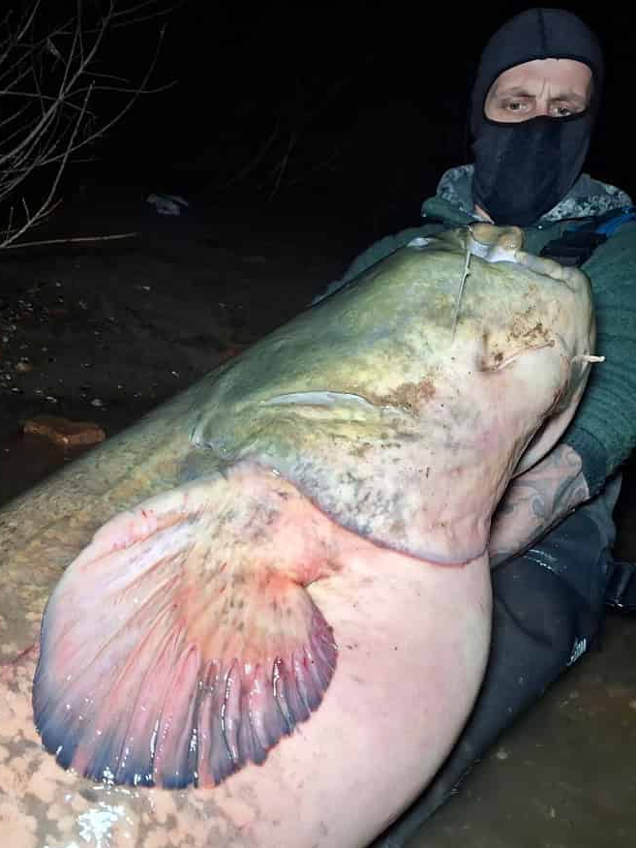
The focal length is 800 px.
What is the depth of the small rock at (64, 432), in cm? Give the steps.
Endpoints: (22, 426), (106, 438)
Real span ≈ 36.0 cm
Apparent span = √((106 - 22)² + (438 - 426)²) = 85 px
Depth = focal length · real span / apparent span = 800 · 36.0 / 85 = 338.8 cm
